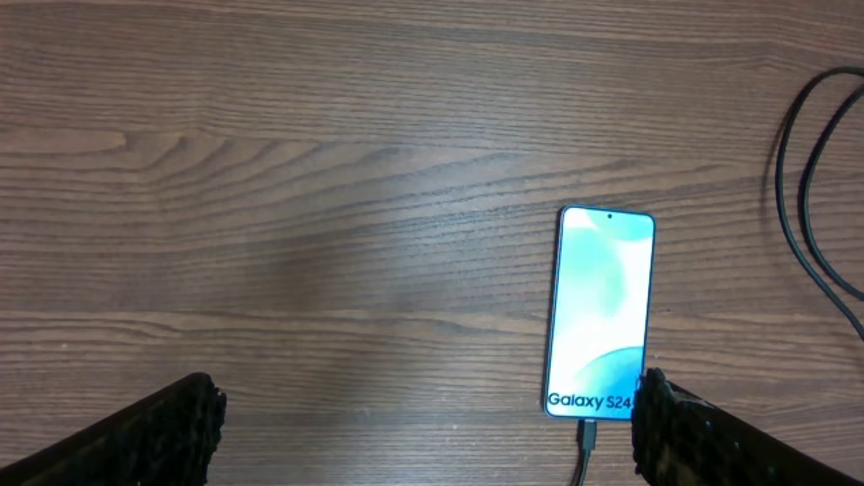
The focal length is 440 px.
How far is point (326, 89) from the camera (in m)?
0.317
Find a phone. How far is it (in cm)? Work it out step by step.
Position in the image: (601, 289)
Endpoints: (590, 418), (608, 209)
Apparent size = sqrt((608 - 590)**2 + (418 - 209)**2) = 210 px
True size ~ 15.8 cm
Distance from the camera = focal length * true size / apparent size = 440 * 15.8 / 210 = 33.1 cm
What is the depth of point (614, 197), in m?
0.341
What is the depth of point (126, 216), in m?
0.301
